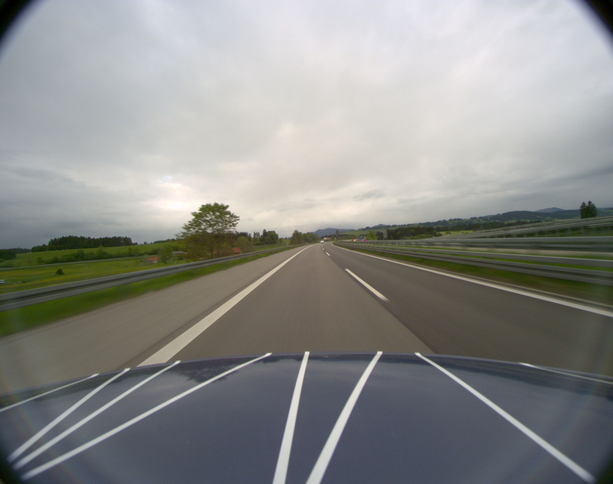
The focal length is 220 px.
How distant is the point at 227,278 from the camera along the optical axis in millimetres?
10554

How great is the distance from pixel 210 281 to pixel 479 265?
36.8 ft

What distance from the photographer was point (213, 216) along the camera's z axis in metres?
29.1

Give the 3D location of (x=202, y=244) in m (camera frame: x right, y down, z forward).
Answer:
(-14.52, 0.05, 29.59)

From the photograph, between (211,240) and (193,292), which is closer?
(193,292)

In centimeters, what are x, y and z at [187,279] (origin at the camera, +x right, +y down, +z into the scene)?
(-539, 158, 969)

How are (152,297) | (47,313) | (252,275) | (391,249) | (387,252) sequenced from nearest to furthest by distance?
(47,313) → (152,297) → (252,275) → (387,252) → (391,249)

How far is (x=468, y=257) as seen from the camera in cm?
919

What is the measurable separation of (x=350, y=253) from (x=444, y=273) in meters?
16.2

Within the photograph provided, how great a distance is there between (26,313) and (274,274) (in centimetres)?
786

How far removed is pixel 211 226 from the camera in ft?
82.6

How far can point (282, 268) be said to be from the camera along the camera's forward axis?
13461mm

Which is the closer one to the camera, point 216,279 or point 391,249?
point 216,279

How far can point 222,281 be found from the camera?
9664 millimetres

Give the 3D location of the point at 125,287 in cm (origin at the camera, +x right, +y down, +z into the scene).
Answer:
(-544, 129, 644)

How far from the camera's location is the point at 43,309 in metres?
4.47

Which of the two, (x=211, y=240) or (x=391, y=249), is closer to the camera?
(x=391, y=249)

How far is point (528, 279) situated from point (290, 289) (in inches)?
293

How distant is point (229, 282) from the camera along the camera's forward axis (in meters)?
9.28

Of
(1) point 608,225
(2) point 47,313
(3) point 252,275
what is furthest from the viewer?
(1) point 608,225

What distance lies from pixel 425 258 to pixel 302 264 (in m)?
7.86

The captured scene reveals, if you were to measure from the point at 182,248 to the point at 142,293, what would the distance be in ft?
63.9

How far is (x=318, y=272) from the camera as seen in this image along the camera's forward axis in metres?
11.1
